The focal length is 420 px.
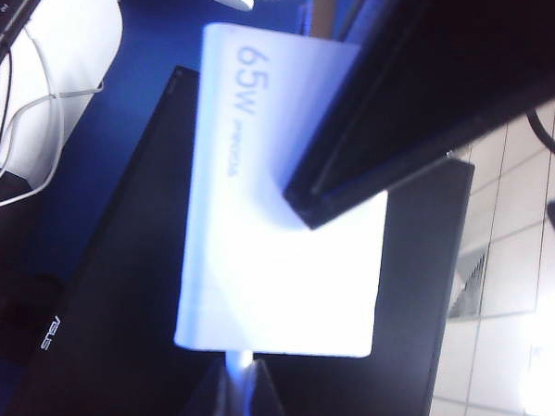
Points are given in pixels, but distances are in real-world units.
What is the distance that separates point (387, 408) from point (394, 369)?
35 mm

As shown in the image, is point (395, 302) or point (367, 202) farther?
point (395, 302)

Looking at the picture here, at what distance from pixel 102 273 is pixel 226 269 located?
1.241 ft

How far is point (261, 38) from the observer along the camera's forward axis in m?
0.091

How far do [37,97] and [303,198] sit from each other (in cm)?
49.0

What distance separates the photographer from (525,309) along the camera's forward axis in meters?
2.390

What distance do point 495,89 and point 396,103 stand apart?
2.0 cm

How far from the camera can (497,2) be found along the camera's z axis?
84 millimetres

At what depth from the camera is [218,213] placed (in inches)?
3.59

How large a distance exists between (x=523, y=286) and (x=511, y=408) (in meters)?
0.670

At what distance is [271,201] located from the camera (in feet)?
0.307

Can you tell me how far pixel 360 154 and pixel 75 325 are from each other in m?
0.407

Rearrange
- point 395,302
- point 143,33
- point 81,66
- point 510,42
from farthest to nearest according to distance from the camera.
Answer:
1. point 143,33
2. point 81,66
3. point 395,302
4. point 510,42

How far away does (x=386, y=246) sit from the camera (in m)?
0.441

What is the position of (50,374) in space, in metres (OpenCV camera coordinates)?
(-0.212, 0.156, 0.398)

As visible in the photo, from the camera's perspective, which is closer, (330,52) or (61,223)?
(330,52)

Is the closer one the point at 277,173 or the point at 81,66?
the point at 277,173

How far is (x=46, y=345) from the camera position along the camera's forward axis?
407 millimetres

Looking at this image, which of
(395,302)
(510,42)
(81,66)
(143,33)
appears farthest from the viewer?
(143,33)

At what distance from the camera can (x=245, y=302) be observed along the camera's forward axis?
0.316ft

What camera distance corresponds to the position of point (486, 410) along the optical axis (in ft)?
7.888

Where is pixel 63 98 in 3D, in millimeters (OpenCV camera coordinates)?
(-267, -137, 528)

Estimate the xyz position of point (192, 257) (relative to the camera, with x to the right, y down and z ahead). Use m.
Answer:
(-0.019, 0.011, 0.095)
